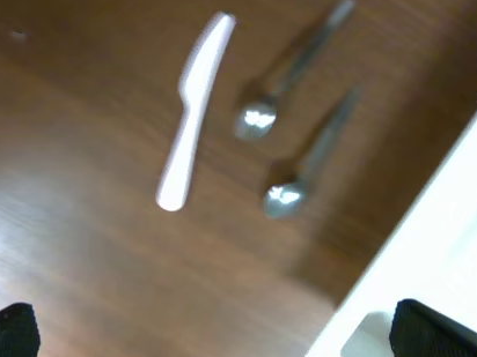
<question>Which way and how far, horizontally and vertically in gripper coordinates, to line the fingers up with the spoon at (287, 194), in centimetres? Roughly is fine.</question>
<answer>Go 6 centimeters right and 8 centimeters down.</answer>
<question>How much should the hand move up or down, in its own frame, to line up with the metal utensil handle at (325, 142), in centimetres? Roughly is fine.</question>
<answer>It's 3 centimeters down.</answer>
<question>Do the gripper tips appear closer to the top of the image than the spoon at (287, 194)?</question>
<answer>No.</answer>
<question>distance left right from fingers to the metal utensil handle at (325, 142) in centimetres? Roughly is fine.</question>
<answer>Roughly 9 centimeters right.</answer>
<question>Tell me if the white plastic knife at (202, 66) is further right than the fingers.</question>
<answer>no</answer>
